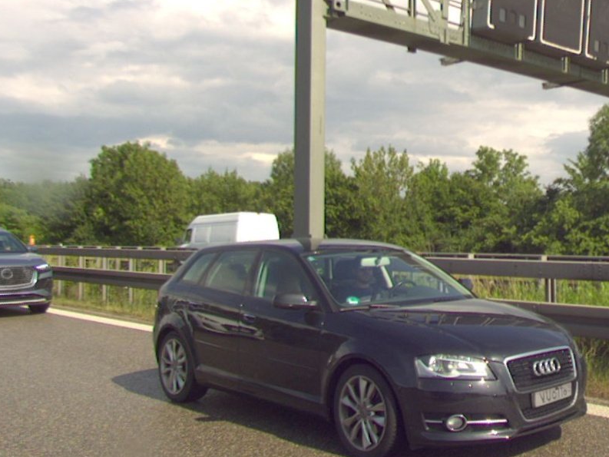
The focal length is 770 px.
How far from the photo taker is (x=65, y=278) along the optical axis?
18229mm

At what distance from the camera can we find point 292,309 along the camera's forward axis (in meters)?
5.83

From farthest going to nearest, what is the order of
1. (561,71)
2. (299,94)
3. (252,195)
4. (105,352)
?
(252,195) > (561,71) > (299,94) > (105,352)

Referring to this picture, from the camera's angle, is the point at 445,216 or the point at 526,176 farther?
the point at 526,176

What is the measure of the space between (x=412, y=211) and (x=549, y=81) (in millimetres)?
34665

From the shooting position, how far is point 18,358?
10129mm

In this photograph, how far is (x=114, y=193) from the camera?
278 ft

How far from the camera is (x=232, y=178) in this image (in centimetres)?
6819

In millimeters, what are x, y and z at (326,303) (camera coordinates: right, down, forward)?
(215, 647, 6976)

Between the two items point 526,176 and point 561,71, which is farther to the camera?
point 526,176

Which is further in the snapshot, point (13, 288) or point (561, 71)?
point (561, 71)

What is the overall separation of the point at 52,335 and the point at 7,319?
310cm

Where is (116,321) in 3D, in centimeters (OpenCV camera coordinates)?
(-311, 154, 1406)

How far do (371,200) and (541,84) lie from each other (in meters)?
39.0

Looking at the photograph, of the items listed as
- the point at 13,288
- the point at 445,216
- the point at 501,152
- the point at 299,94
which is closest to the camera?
the point at 299,94

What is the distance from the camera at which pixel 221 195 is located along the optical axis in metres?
67.0

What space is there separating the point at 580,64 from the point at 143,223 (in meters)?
66.2

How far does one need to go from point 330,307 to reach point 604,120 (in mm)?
33333

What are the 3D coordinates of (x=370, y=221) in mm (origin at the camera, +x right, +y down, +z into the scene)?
(4538, -470, 52186)

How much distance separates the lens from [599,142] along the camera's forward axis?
35.4 metres

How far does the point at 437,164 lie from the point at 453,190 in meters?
10.8

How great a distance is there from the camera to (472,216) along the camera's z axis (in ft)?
154

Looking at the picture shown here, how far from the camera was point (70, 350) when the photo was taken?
10623 millimetres
